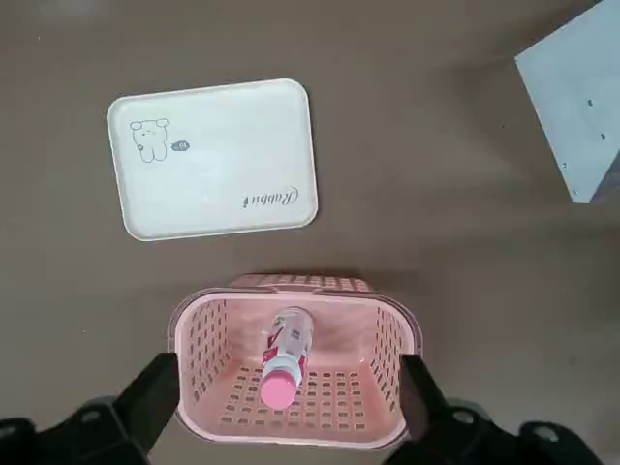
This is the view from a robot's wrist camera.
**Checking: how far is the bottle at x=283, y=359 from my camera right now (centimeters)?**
About 43.9 centimeters.

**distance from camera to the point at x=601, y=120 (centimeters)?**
About 44.5 centimeters from the camera.

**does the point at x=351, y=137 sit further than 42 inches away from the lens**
Nope

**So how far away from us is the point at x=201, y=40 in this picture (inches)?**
It's roughly 21.9 inches from the lens.

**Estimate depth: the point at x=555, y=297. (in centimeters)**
Maybe 59.5 centimeters.

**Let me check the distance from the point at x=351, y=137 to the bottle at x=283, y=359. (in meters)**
It comes to 0.336 meters.

